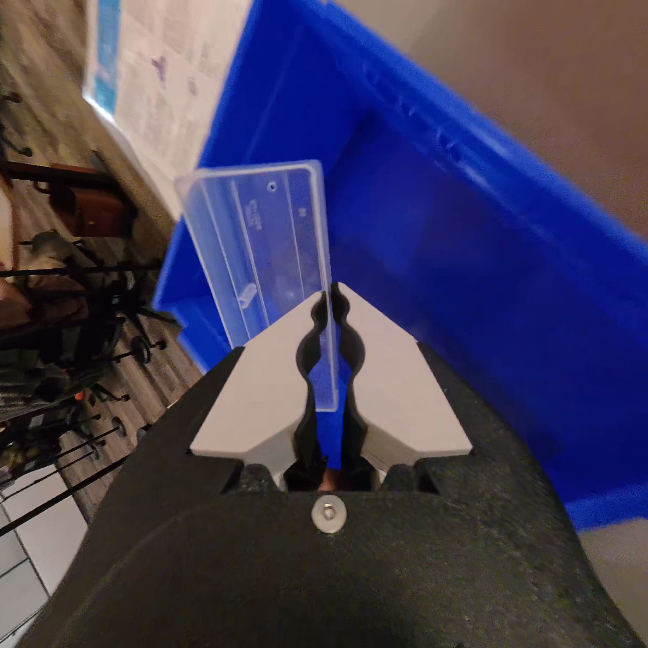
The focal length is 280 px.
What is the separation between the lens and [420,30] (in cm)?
17.4

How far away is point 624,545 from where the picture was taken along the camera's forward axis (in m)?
0.190

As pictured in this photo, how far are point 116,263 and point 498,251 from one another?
277.4 centimetres

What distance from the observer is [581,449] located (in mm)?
188

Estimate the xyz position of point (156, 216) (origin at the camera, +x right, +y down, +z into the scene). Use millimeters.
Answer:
(-1067, -692, 1839)

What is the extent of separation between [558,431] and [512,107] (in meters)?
0.208

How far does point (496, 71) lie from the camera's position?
0.527 ft

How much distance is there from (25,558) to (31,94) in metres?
6.124

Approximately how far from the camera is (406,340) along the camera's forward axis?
97 millimetres

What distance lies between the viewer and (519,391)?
19.8cm

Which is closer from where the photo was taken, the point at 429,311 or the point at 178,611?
the point at 178,611

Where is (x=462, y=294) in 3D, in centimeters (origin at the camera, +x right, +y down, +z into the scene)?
(9.9, -2.1, 20.1)

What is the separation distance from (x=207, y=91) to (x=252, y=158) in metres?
0.160

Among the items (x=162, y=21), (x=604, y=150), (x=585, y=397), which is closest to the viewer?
(x=604, y=150)

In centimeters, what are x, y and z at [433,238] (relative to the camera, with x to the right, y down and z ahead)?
(7.9, -6.2, 20.1)

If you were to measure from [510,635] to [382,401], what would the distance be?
0.044 m

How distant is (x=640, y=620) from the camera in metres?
0.196

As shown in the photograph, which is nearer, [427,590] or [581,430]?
[427,590]

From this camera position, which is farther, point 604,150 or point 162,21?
point 162,21

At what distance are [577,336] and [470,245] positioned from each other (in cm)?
8.6

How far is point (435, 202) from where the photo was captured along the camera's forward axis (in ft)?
0.639

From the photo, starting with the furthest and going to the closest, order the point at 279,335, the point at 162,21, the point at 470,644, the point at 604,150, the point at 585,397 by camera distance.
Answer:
the point at 162,21, the point at 585,397, the point at 604,150, the point at 279,335, the point at 470,644

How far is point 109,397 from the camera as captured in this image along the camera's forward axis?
2.929 metres
